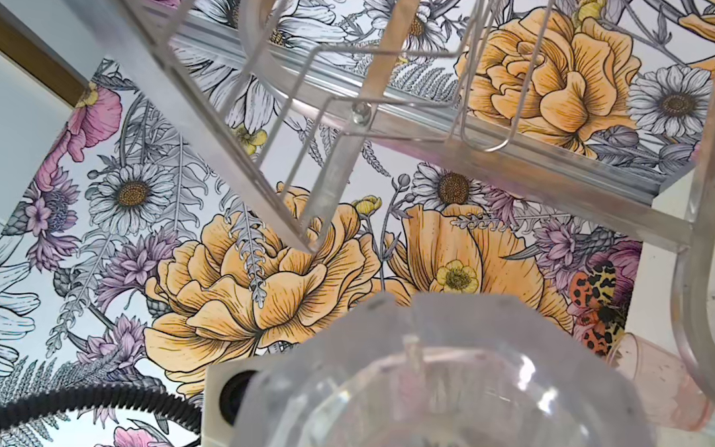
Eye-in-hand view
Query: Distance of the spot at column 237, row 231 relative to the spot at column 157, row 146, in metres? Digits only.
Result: 0.200
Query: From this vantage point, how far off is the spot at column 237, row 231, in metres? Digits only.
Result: 0.755
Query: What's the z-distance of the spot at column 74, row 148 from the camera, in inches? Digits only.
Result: 32.9
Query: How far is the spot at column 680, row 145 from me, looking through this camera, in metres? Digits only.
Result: 0.557
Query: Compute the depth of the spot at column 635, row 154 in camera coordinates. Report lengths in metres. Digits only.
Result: 0.621
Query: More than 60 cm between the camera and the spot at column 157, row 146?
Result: Yes
